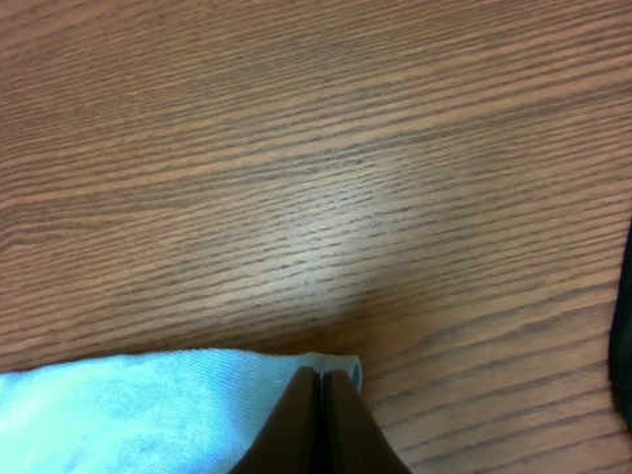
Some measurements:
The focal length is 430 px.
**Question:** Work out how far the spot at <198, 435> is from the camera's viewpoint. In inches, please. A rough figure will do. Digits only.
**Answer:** 8

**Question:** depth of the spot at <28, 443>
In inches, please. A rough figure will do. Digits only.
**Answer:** 8

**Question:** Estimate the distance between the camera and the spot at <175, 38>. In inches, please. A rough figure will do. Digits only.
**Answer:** 8

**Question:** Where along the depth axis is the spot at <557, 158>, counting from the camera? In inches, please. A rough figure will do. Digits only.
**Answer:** 7

